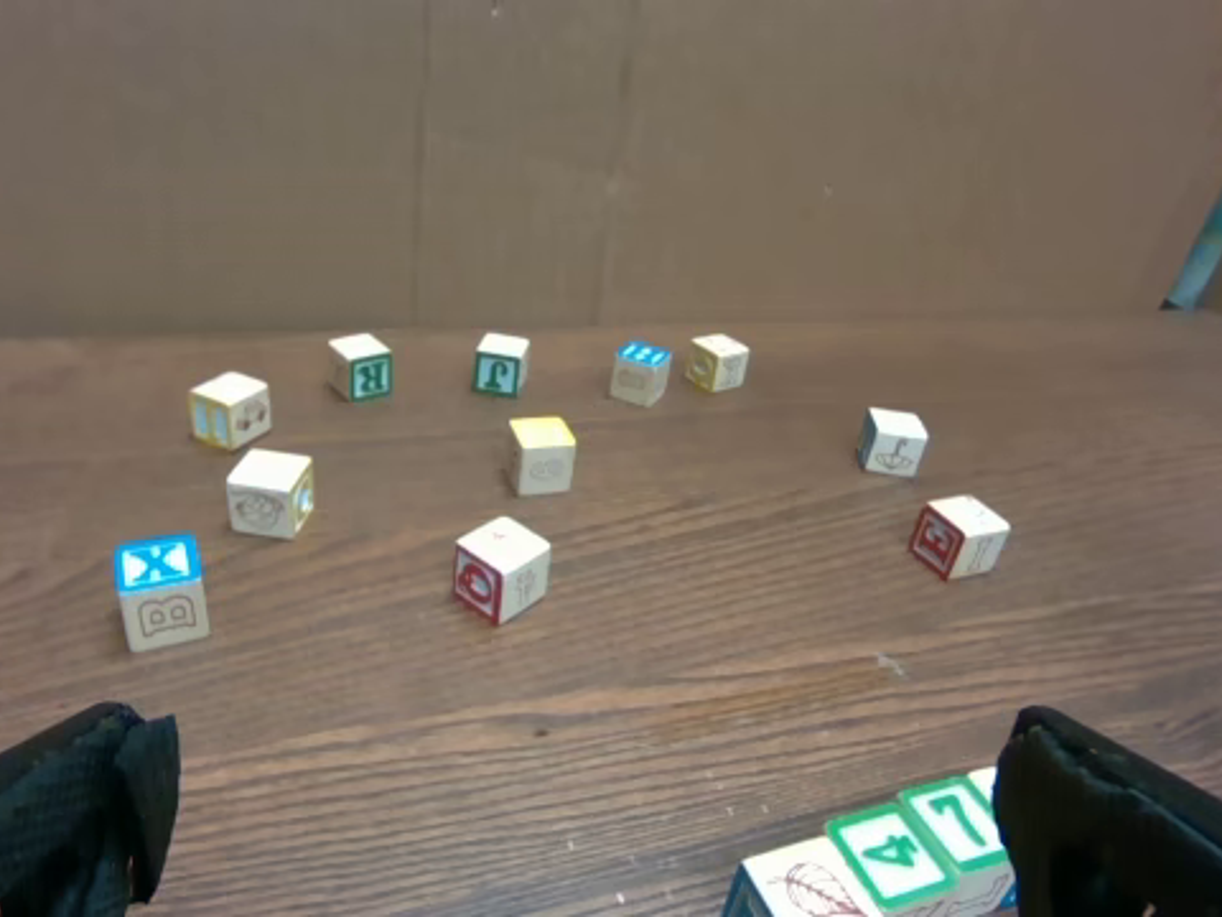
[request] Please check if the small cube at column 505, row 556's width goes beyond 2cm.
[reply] yes
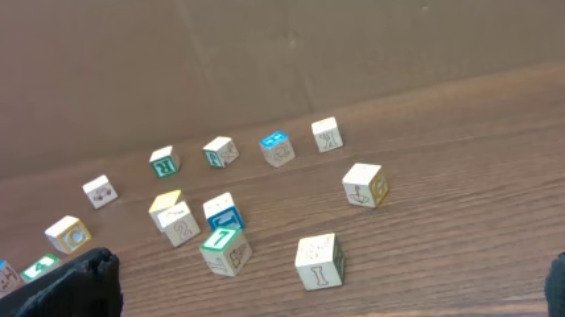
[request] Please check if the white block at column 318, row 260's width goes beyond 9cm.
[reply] no
